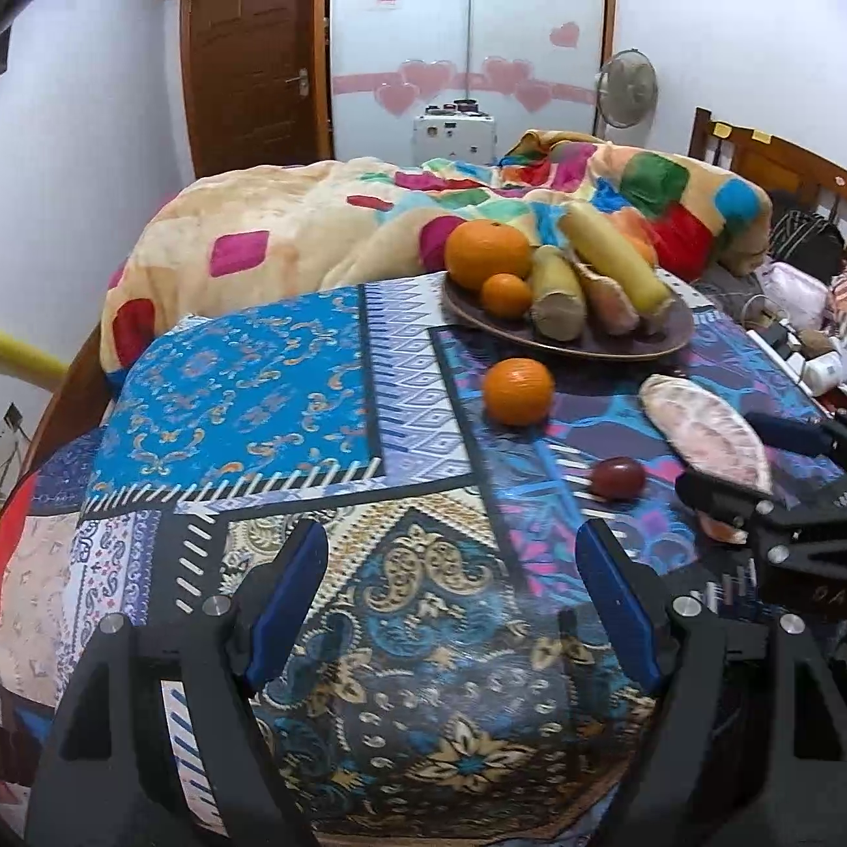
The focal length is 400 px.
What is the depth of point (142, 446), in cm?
19.3
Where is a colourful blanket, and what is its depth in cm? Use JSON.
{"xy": [264, 233], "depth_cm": 49.7}
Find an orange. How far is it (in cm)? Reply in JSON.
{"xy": [518, 386], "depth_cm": 19.2}
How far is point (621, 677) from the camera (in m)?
0.11
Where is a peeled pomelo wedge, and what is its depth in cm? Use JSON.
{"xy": [703, 427], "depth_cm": 18.1}
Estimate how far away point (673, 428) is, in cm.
19.2
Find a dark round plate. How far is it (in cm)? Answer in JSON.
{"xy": [594, 342], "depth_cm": 25.5}
